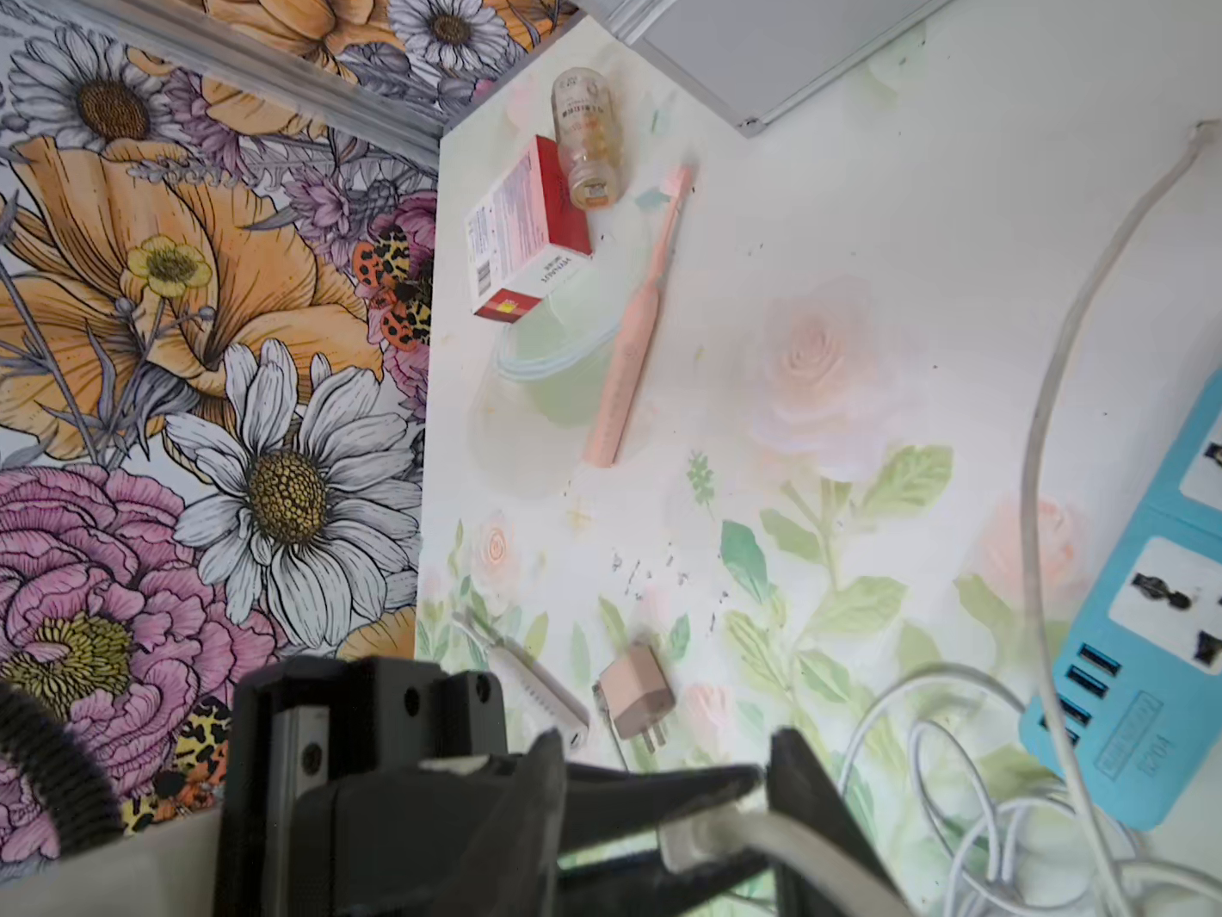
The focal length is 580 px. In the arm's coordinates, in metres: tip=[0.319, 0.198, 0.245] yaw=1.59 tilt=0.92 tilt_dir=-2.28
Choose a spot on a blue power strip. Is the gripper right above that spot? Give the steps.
Blue power strip: pixel (1214, 591)
Spot straight below the gripper: (1037, 581)
Gap right in the picture ≈ 0.061 m
Gap up in the picture ≈ 0.007 m
Picture right, in the arm's axes = (cos(yaw), sin(yaw)) = (cos(1.59), sin(1.59)) = (-0.019, 1.000)
Picture up, in the arm's axes = (-sin(yaw), cos(yaw)) = (-1.000, -0.019)
Move = gap right * picture right + gap up * picture up = 0.061 * (-0.019, 1.000) + 0.007 * (-1.000, -0.019) = (-0.008, 0.061) m
Goal = tip + move = (0.319, 0.198) + (-0.008, 0.061) = (0.311, 0.259) m
Length of the move = sqrt((-0.008)^2 + 0.061^2) = 0.062 m
Lined up (within 0.02 m)? 0.062 >= 0.02, so no
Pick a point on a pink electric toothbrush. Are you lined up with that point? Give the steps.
Pink electric toothbrush: pixel (643, 312)
Spot straight below the gripper: (1037, 581)
Gap right in the picture ≈ -0.247 m
Gap up in the picture ≈ 0.160 m
Picture right, in the arm's axes = (cos(yaw), sin(yaw)) = (cos(1.59), sin(1.59)) = (-0.019, 1.000)
Picture up, in the arm's axes = (-sin(yaw), cos(yaw)) = (-1.000, -0.019)
Move = gap right * picture right + gap up * picture up = -0.247 * (-0.019, 1.000) + 0.160 * (-1.000, -0.019) = (-0.155, -0.250) m
Goal = tip + move = (0.319, 0.198) + (-0.155, -0.250) = (0.164, -0.052) m
Length of the move = sqrt((-0.155)^2 + (-0.250)^2) = 0.294 m
Lined up (within 0.02 m)? 0.294 >= 0.02, so no
